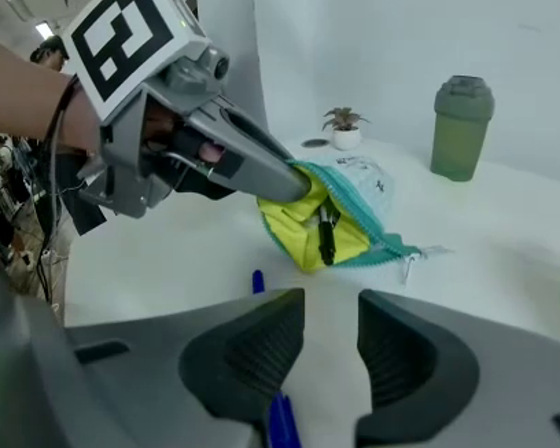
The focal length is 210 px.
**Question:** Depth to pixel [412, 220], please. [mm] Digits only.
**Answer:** 199

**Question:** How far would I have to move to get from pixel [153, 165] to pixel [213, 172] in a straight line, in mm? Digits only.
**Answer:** 54

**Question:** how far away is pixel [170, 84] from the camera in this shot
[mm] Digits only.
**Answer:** 101

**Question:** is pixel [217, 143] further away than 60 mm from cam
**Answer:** yes

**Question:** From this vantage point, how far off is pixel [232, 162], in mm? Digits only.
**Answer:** 131

